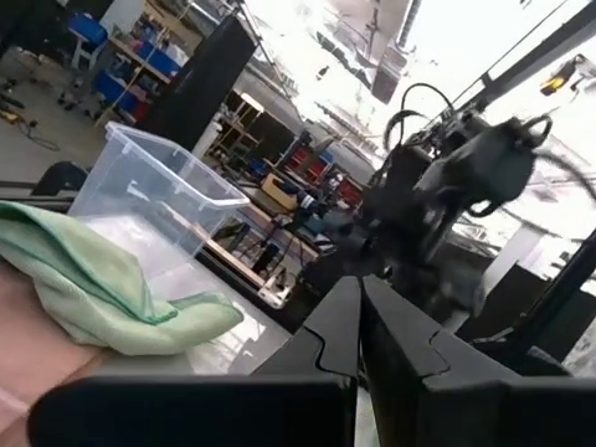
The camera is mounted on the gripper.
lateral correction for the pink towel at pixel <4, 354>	left
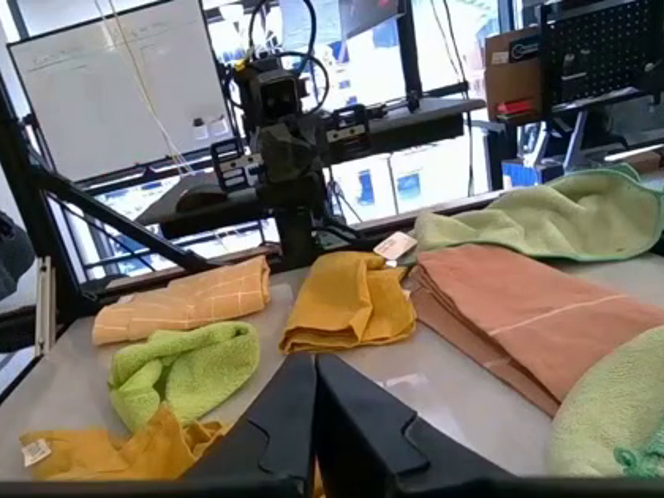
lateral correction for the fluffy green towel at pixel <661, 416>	right
